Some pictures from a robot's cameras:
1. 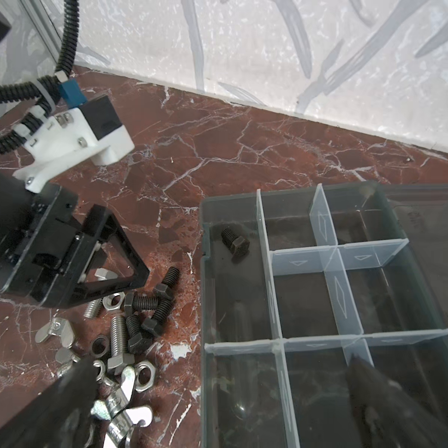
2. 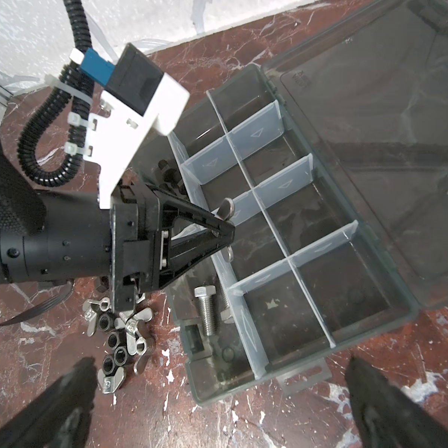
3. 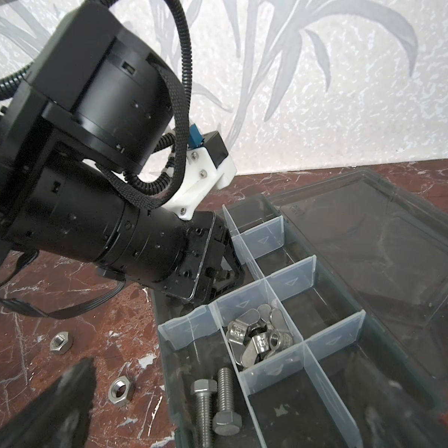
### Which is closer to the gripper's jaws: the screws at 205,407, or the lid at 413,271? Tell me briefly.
Go with the screws.

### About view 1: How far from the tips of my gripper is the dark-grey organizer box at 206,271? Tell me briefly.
I estimate 155mm.

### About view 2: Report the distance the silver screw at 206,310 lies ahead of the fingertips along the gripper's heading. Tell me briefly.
About 148mm.

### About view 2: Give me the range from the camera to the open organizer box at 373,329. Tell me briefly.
Estimated at 193mm.

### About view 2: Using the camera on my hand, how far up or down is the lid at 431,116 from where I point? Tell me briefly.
65mm up relative to the gripper axis.

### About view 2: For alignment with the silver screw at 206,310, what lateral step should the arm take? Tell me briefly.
About 10mm to the left, I think.

